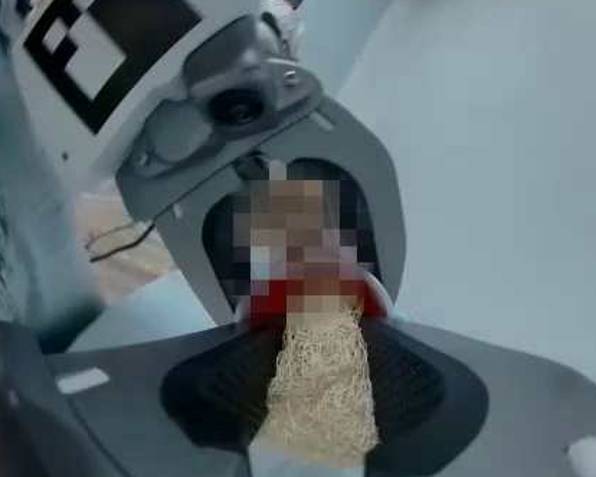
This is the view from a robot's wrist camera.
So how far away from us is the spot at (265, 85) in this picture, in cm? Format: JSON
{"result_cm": 6.9}
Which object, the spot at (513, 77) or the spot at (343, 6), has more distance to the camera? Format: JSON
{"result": "spot at (343, 6)"}
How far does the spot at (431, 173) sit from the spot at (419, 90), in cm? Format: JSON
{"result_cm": 71.5}
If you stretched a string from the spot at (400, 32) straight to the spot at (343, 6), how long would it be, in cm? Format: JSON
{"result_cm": 67.5}
